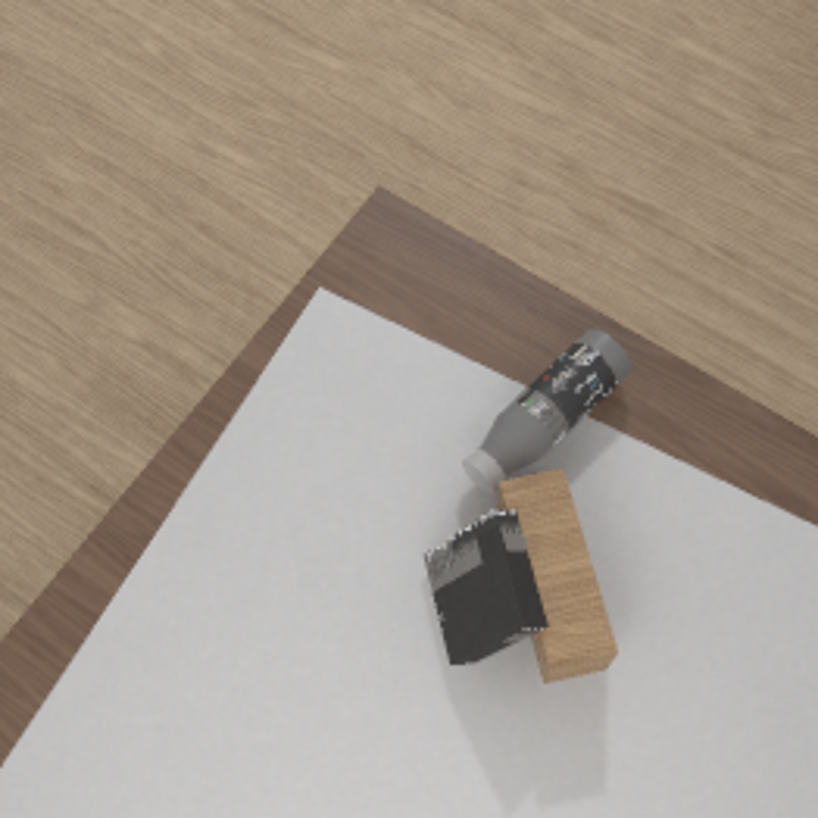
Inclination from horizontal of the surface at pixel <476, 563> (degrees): 54
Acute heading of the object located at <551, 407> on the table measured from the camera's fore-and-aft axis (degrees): 50
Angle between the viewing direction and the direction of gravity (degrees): 24
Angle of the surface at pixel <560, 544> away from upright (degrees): 90
